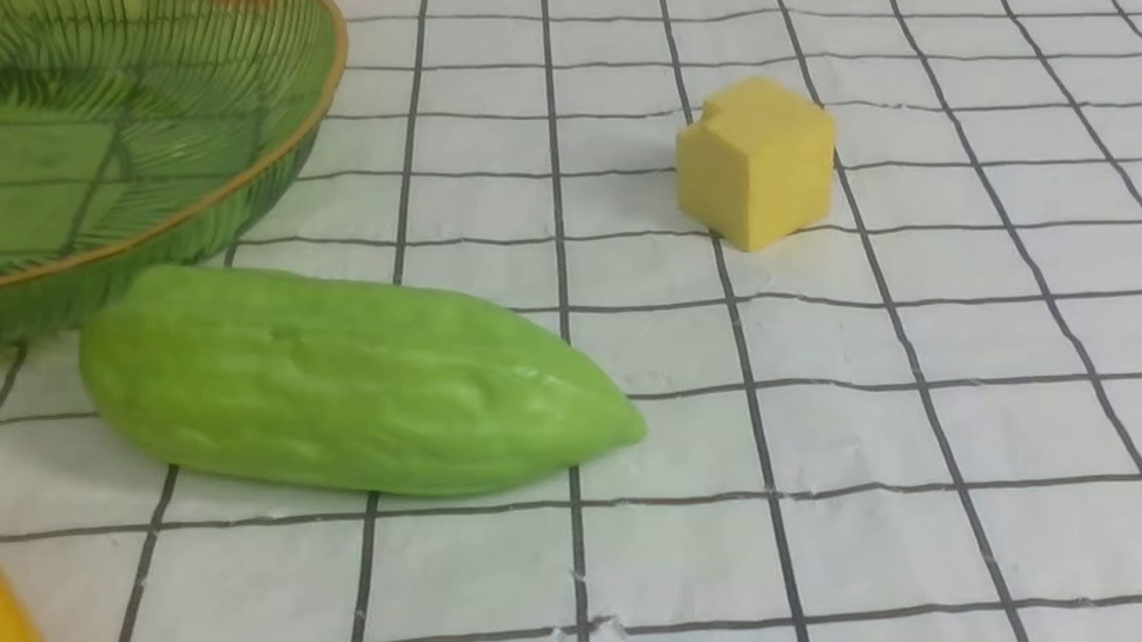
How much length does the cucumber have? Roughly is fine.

13 cm

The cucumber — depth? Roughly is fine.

28 cm

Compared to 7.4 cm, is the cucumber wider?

no

